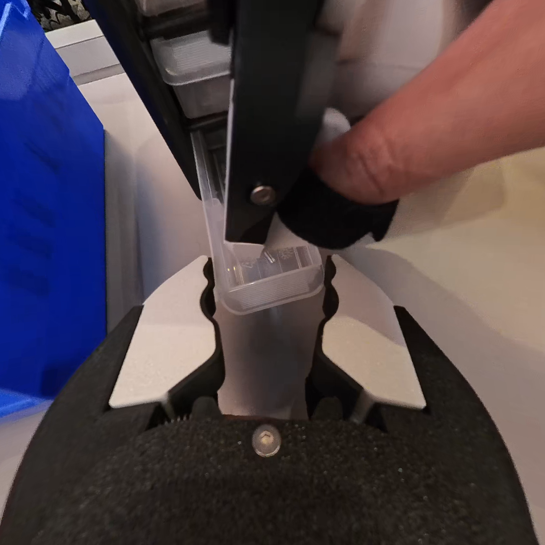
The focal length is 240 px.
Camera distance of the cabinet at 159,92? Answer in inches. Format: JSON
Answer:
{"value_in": 4.8}
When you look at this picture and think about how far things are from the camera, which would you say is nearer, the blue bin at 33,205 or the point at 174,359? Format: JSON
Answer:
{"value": "point at 174,359"}
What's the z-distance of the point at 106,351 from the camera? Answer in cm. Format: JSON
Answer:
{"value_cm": 7.2}
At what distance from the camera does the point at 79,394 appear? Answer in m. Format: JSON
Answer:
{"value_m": 0.060}
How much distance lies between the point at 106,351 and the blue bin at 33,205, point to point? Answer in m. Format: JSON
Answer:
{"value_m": 0.123}
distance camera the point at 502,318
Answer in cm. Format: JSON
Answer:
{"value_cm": 14.8}
